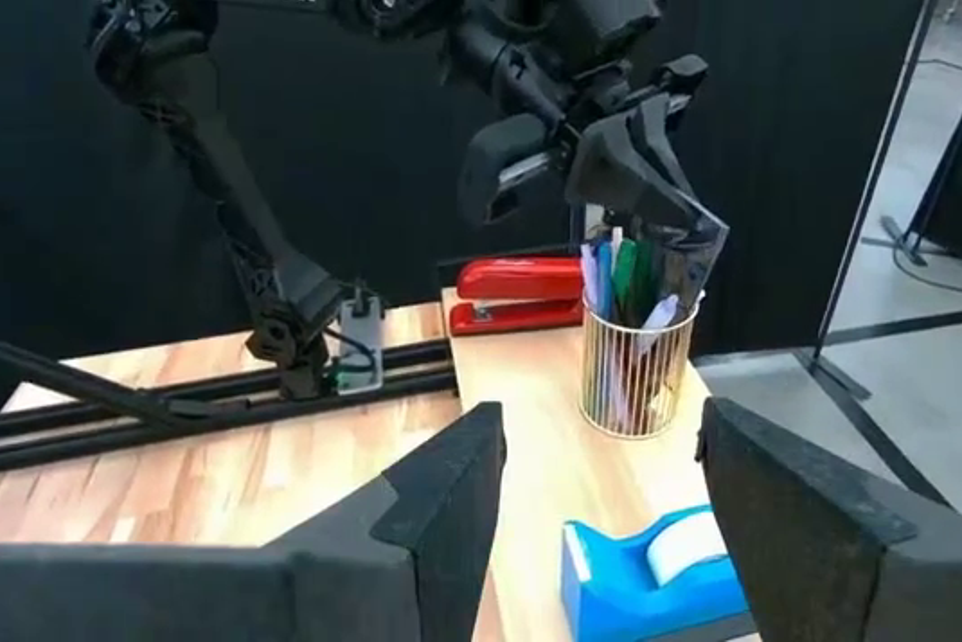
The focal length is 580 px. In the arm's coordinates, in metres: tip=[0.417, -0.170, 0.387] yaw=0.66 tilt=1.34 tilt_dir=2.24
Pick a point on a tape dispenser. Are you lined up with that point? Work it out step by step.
Tape dispenser: pixel (660, 561)
Going straight down, the gripper lands: below the image
Offset right in the image ~ 0.043 m
Offset up in the image ~ 0.102 m
Image right, in the arm's axes = (cos(yaw), sin(yaw)) = (cos(0.66), sin(0.66)) = (0.790, 0.613)
Image up, in the arm's axes = (-sin(yaw), cos(yaw)) = (-0.613, 0.790)
Move = offset right * image right + offset up * image up = 0.043 * (0.790, 0.613) + 0.102 * (-0.613, 0.790) = (-0.029, 0.107) m
New position = tip + move = (0.417, -0.170) + (-0.029, 0.107) = (0.388, -0.063) m
Length of the move = sqrt((-0.029)**2 + 0.107**2) = 0.111 m
Lined up (within 0.02 m)? 0.111 >= 0.02, so no
